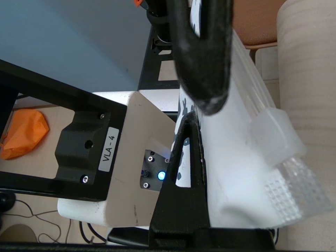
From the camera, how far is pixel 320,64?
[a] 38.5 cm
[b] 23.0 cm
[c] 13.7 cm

[b]

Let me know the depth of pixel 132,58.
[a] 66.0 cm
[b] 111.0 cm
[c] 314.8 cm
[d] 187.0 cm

[b]

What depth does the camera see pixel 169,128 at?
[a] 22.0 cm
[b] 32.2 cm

[b]

